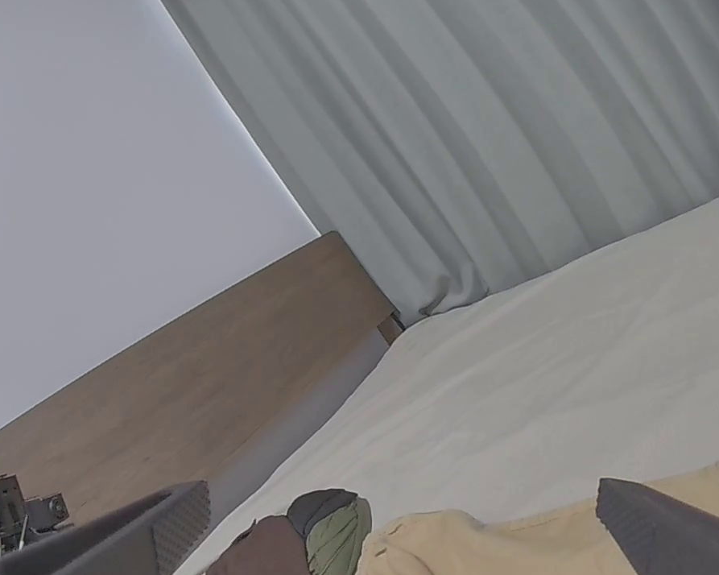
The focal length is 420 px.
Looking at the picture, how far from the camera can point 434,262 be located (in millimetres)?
1413

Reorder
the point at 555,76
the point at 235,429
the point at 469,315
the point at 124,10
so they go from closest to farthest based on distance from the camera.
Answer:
the point at 555,76
the point at 235,429
the point at 469,315
the point at 124,10

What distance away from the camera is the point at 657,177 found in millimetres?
892

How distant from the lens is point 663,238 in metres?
0.824

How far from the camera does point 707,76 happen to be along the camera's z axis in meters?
0.723

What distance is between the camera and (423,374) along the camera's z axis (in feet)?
3.461

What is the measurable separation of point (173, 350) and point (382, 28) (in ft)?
3.621

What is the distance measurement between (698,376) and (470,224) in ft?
3.072

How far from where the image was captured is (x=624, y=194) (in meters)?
0.963

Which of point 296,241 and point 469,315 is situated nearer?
point 469,315

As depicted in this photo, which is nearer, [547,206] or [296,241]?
[547,206]

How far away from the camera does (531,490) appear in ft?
1.492

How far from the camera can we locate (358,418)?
103.5 cm

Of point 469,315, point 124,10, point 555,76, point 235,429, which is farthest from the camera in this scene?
point 124,10

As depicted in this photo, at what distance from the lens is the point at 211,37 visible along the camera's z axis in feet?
4.780

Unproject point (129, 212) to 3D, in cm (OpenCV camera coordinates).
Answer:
(-72.9, -23.2, 122.8)

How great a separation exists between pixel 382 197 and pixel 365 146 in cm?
18.2

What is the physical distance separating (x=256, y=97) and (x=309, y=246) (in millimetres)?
596

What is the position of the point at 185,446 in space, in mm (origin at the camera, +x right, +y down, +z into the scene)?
(-453, 407, 1011)

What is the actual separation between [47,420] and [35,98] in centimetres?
102.8

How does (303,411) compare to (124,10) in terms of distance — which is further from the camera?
(124,10)

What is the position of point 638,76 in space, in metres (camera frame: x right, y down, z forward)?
(0.669, -0.515, 0.808)

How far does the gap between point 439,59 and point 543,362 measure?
34.39 inches
